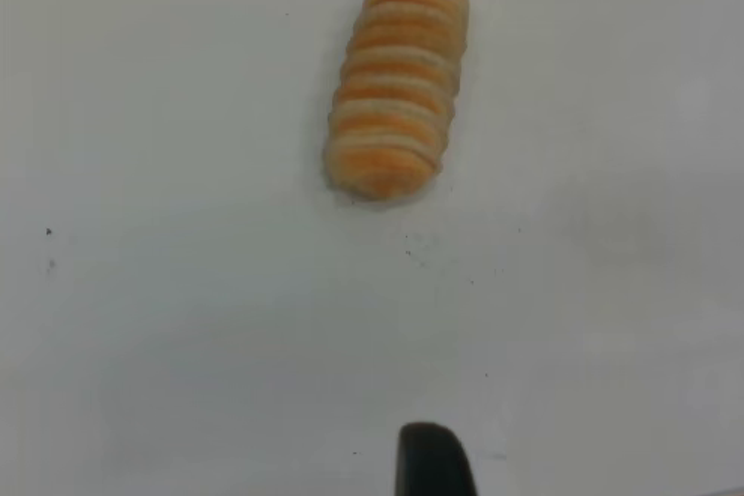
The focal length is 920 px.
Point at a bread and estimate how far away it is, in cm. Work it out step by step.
Pixel: (397, 81)
Edges: (340, 70), (456, 96)
Size in the image = √((456 − 340)² + (96 − 70)²) = 119 px
True size ≈ 6.4 cm
Depth = focal length × true size / size in the image = 920 × 6.4 / 119 = 49.5 cm
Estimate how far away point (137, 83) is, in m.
0.539
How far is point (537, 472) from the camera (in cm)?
42.6
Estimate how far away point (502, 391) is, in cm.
44.4
